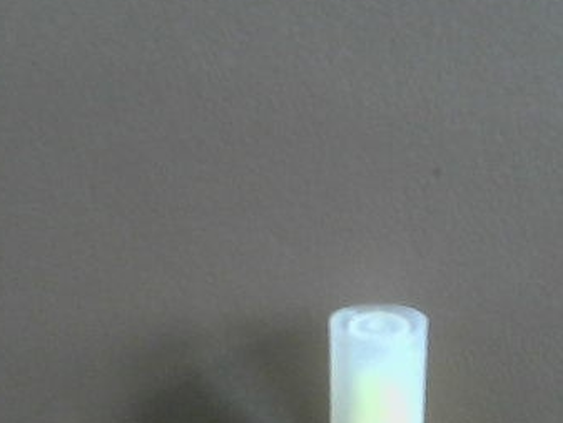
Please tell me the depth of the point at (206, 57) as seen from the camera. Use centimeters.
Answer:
approx. 12.3 centimeters
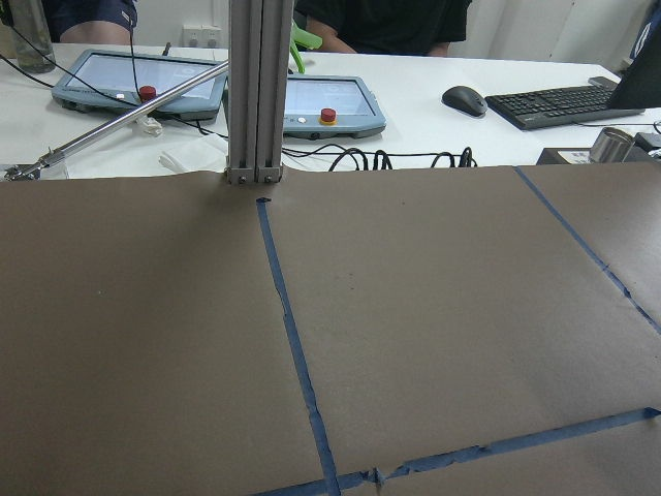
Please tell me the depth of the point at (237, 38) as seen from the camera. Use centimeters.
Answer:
approx. 47.8 centimeters
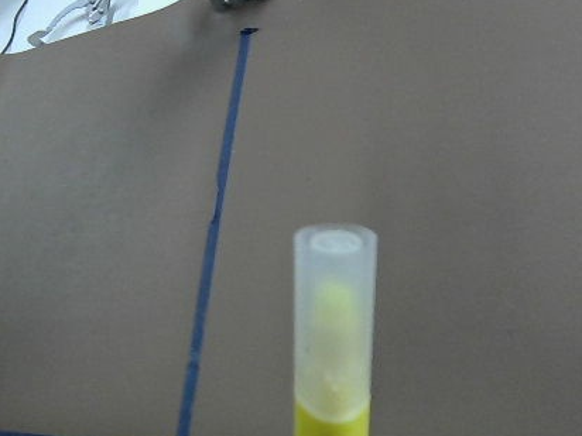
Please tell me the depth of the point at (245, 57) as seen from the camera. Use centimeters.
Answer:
approx. 54.3 centimeters
